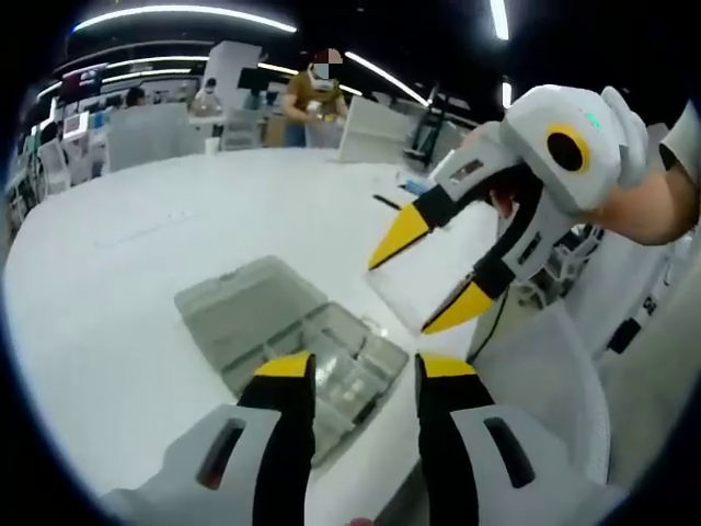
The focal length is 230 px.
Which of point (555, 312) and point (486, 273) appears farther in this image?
point (555, 312)

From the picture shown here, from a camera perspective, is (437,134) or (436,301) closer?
(436,301)

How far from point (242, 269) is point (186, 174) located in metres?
0.606

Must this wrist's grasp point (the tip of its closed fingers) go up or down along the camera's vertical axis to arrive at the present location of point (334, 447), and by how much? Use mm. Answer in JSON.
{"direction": "down", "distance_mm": 137}

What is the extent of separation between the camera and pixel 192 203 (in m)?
0.455

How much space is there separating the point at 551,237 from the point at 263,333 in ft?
0.901

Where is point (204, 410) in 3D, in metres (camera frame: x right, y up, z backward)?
(-0.155, -0.154, -0.152)

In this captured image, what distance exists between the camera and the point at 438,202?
0.135m

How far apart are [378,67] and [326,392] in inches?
199.39

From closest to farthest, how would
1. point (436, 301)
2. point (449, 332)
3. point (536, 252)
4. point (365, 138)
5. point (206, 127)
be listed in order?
point (536, 252) < point (449, 332) < point (436, 301) < point (365, 138) < point (206, 127)

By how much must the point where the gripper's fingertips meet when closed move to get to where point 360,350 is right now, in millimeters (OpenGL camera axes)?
(3, -67, -148)

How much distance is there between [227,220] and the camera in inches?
17.16

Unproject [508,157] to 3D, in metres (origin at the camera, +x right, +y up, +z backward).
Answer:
(0.097, 0.064, -0.121)

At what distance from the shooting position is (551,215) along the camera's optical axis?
0.364ft

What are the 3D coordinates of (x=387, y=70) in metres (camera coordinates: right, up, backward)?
(0.529, 3.712, -3.588)

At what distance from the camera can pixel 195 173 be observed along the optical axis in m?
0.611

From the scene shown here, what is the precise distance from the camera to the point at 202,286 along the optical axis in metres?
0.235

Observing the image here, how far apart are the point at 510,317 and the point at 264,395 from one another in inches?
88.05

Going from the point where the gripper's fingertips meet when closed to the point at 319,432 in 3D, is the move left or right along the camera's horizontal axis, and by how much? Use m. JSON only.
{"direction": "left", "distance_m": 0.038}

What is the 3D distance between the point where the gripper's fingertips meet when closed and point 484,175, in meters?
0.130

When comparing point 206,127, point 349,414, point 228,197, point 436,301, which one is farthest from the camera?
point 206,127

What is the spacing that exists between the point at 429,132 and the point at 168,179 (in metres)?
2.192

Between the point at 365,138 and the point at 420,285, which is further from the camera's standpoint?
the point at 365,138

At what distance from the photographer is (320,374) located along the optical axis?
237mm

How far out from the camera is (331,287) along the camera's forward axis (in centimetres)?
36.5

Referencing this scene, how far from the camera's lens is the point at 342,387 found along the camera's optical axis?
9.02 inches

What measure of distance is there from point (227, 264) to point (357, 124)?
1068 millimetres
